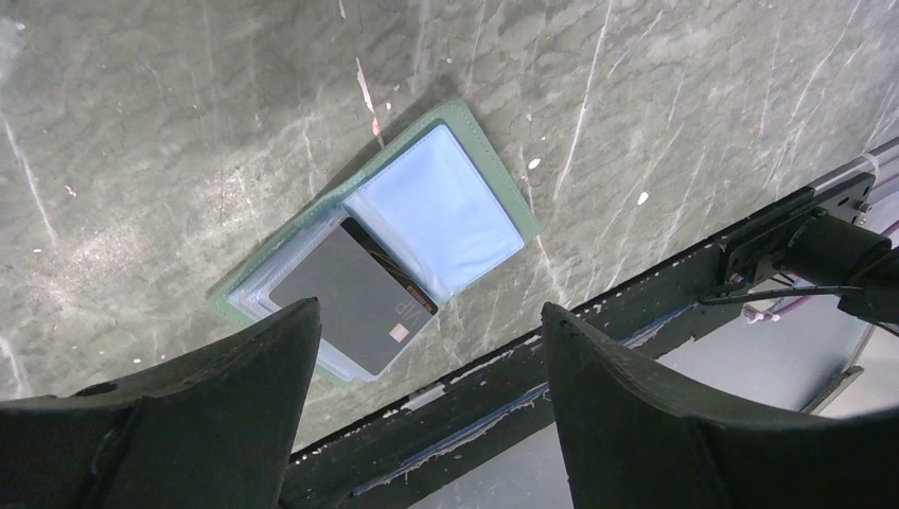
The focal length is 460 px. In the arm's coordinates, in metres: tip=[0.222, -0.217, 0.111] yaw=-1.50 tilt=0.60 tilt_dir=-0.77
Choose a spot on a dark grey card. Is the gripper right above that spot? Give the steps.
Dark grey card: pixel (379, 308)
Going straight down, the gripper lands at: (351, 212)
Error right in the image ≈ 0.008 m
Error up in the image ≈ -0.055 m
Image right, in the arm's axes = (cos(yaw), sin(yaw)) = (cos(-1.50), sin(-1.50)) = (0.071, -0.997)
Image up, in the arm's axes = (-sin(yaw), cos(yaw)) = (0.997, 0.071)
Move = error right × image right + error up × image up = 0.008 × (0.071, -0.997) + (-0.055) × (0.997, 0.071) = (-0.054, -0.012) m
New position = tip + move = (0.222, -0.217) + (-0.054, -0.012) = (0.168, -0.229) m
Distance to move = √((-0.054)² + (-0.012)²) = 0.055 m
Lined up (within 0.02 m)? 0.055 ≥ 0.02, so no
